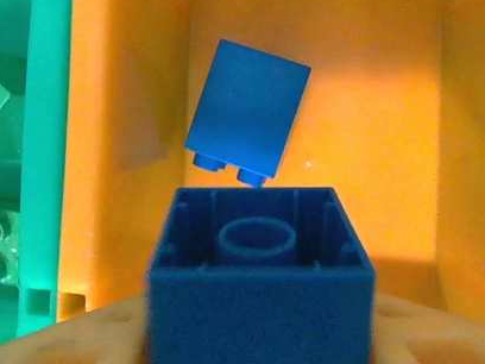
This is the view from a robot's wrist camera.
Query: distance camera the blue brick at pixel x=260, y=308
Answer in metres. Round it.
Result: The depth of the blue brick at pixel x=260, y=308 is 0.06 m.
